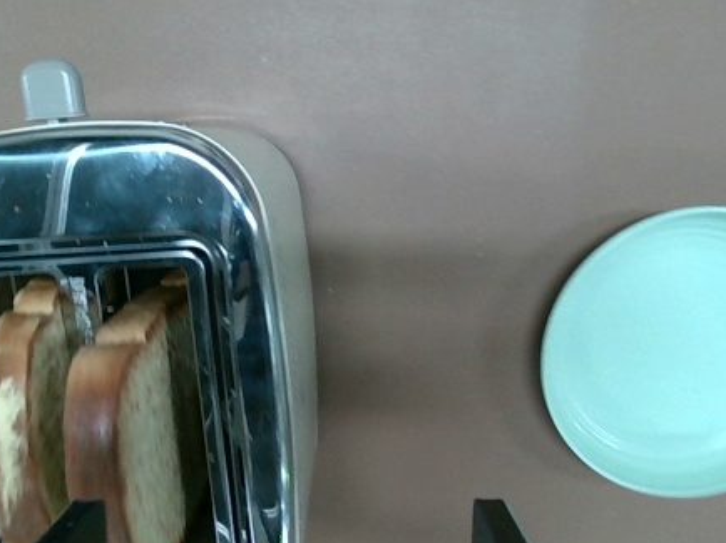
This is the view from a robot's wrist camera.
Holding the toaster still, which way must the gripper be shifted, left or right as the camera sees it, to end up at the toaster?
left
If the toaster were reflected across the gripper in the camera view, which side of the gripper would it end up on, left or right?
right
